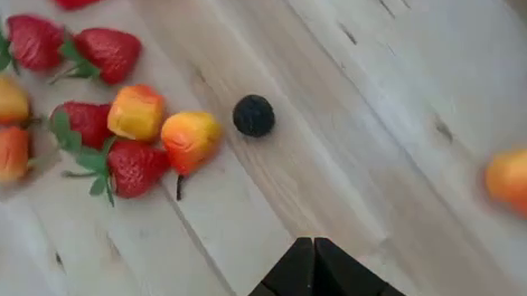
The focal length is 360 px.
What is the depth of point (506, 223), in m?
0.19
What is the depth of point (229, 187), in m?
0.21
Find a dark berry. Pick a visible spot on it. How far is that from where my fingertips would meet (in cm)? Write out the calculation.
Where the fingertips would meet: pixel (314, 251), depth ≈ 10.9 cm
Dark berry: pixel (254, 120), depth ≈ 19.1 cm
Forward = object depth − fingertip depth = 19.1 − 10.9 = 8.2 cm
Right of the fingertips ≈ -2.3 cm
Down from the fingertips ≈ -5.5 cm
Straight-line distance = √(forward² + right² + down²) = √(8.2² + (-2.3)² + (-5.5)²) = 10.1 cm
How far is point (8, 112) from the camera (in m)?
0.21
